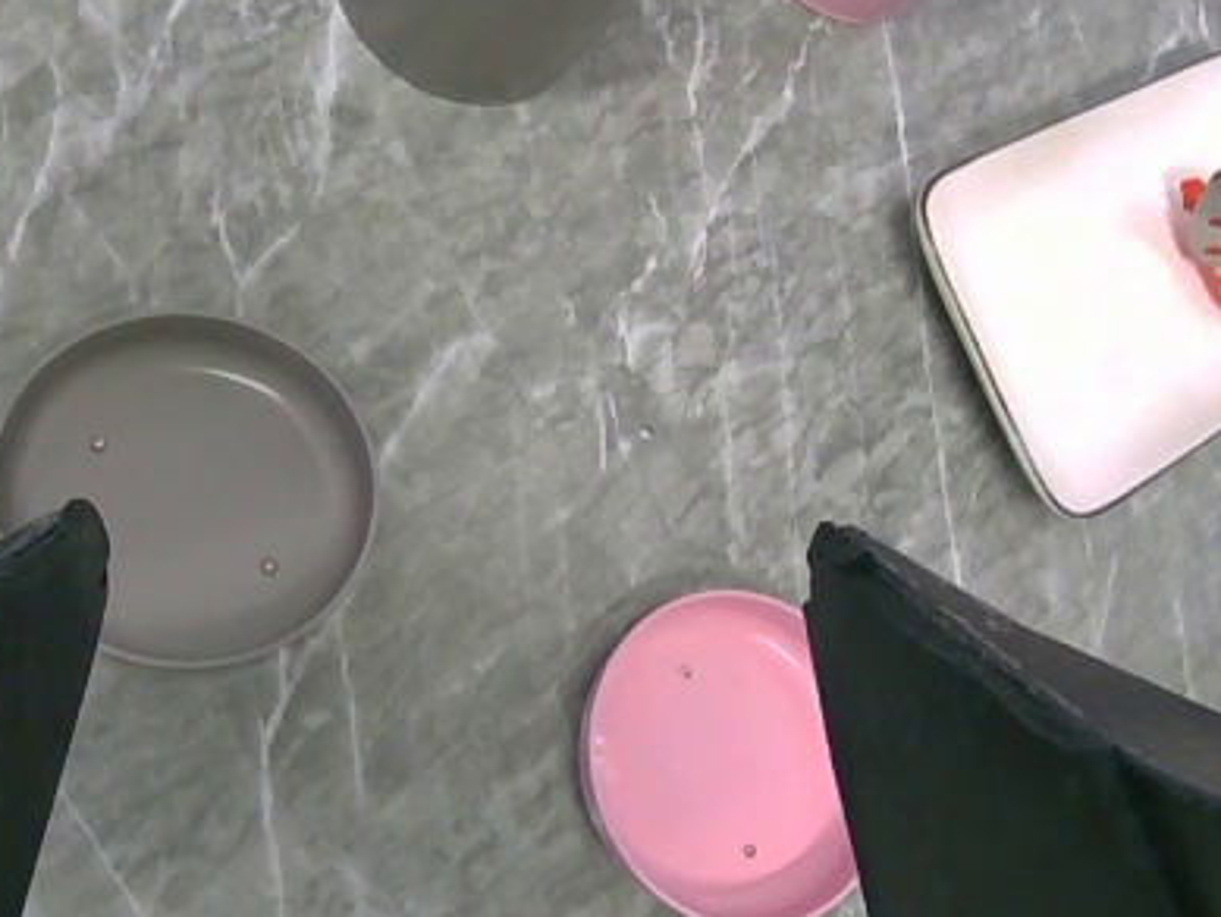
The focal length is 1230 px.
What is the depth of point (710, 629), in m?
0.443
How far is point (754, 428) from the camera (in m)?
0.477
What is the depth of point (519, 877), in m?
0.407
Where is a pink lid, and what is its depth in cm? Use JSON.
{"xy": [710, 792], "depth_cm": 42.8}
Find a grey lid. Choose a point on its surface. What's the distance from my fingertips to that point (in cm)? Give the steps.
Where the fingertips would meet: at (452, 547), depth ≈ 14.9 cm
Grey lid: at (215, 447), depth ≈ 38.8 cm
Ahead = object depth − fingertip depth = 38.8 − 14.9 = 23.9 cm
Right of the fingertips ≈ -8.4 cm
Down from the fingertips ≈ -0.3 cm
Straight-line distance = √(ahead² + right² + down²) = √(23.9² + (-8.4)² + (-0.3)²) = 25.3 cm
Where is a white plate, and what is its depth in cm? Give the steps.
Pixel: (1093, 331)
Edge pixels: (1073, 116), (1220, 432)
Apparent span = √((1220 − 1073)² + (432 − 116)²) = 349 px
True span ≈ 15.4 cm
Depth = focal length × true span ÷ apparent span = 1230 × 15.4 ÷ 349 = 54.3 cm
